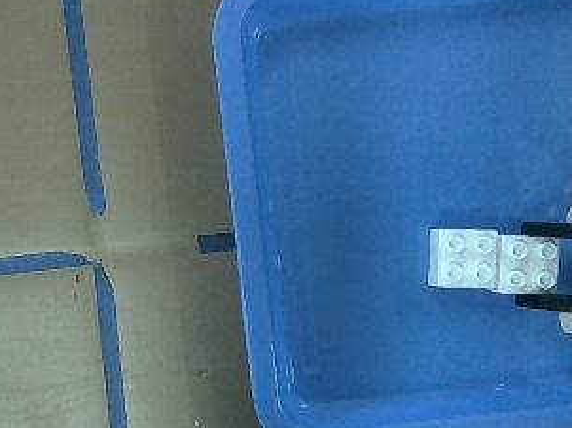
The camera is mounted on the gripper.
**Question:** At what distance from the camera does the point at [163, 317] appear in cm? Format: JSON
**Answer:** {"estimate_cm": 49.6}

**Question:** how far away is the blocks @ [468, 260] from the camera in this shot
Answer in cm. Format: JSON
**Answer:** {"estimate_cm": 49.3}

**Question:** distance from camera to the point at [10, 50] in cm? Format: JSON
**Answer:** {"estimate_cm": 49.2}

**Question:** The point at [425, 266] is how far from the camera in cm? Format: JSON
**Answer:** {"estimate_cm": 51.1}

**Question:** How distant is the point at [451, 21] from the blocks @ [468, 260] in cm? Format: JSON
**Answer:** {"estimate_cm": 13.5}

